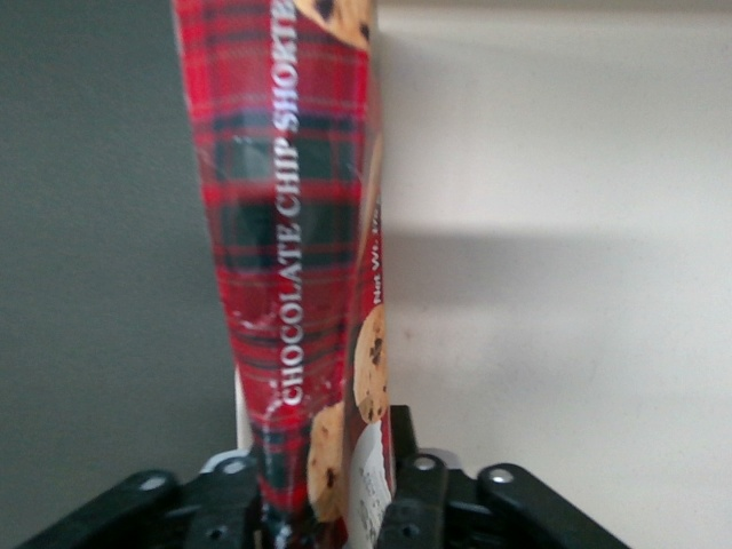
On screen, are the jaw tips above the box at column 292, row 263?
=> No.
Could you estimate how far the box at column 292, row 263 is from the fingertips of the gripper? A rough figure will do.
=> That's about 4 inches.
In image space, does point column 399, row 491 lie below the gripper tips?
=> Yes.
